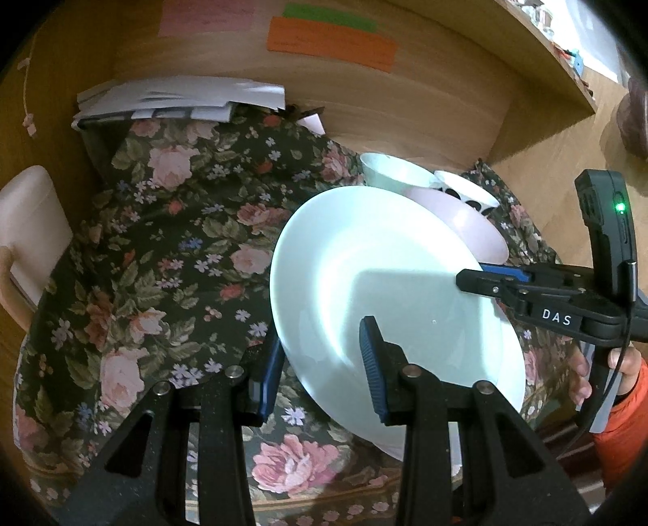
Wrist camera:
Q1. The floral-clothed counter seen at 161,242 is how far from the surface at 448,308?
A1. My estimate is 27.8 cm.

Q2. Estimate, in the real 3D scene, the distance from the surface at 199,266 to the surface at 220,124.
A2. Straight line: 15.7 cm.

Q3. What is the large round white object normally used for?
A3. It is a plate, normally used for serving or eating food.

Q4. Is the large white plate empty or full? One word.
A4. Empty

Q5. What's the distance between the surface at 408,58 and the surface at 522,188?
A5. I get 35.1 cm.

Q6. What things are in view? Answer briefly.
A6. Plate, bowls, floral cloth, papers, sticky notes, chair, grippers, a hand

